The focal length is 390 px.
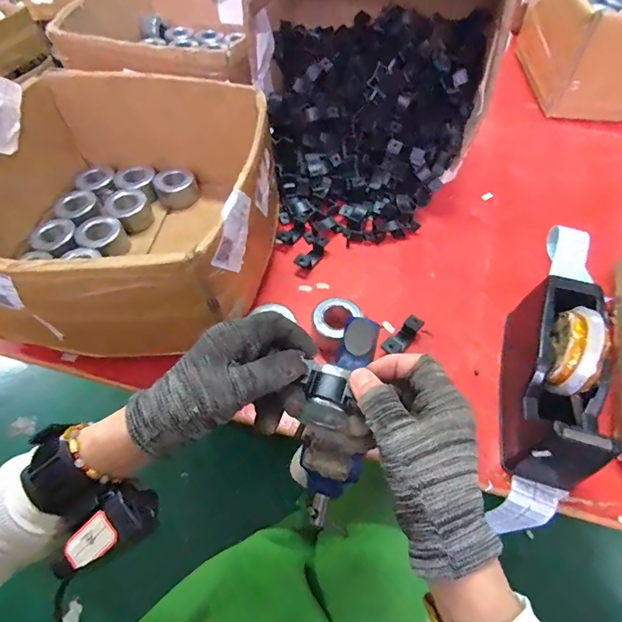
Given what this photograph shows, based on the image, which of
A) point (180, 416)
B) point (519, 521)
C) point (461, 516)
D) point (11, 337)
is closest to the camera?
point (461, 516)

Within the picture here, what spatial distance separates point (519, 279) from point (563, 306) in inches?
6.49

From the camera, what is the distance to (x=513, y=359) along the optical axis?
0.45 m

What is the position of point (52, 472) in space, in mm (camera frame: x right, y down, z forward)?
(-172, 107, 260)

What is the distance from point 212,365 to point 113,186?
1.566ft

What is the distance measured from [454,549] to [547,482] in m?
0.24

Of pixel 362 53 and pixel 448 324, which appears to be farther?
pixel 362 53

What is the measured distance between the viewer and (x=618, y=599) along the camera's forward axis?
43.26 inches

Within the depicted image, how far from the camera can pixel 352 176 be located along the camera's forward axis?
61.1 centimetres

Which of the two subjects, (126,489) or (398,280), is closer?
(126,489)

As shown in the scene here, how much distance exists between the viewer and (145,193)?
2.010ft

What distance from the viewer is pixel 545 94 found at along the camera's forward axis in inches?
30.34

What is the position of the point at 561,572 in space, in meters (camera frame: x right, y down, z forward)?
(0.768, 0.802, 1.199)

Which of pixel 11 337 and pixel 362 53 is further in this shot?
pixel 362 53

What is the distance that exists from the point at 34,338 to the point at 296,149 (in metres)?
0.46

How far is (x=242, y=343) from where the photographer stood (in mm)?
280

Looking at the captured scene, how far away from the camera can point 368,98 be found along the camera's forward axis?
0.61 meters

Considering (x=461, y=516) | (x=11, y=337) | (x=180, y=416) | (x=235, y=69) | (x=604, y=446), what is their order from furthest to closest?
1. (x=235, y=69)
2. (x=11, y=337)
3. (x=604, y=446)
4. (x=180, y=416)
5. (x=461, y=516)

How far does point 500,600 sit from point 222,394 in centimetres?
19.3

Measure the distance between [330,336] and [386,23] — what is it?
1.713 ft

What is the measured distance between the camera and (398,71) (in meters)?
0.59

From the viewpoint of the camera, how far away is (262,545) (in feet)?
1.64

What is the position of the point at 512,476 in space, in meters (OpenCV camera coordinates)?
(0.205, 0.169, 0.398)
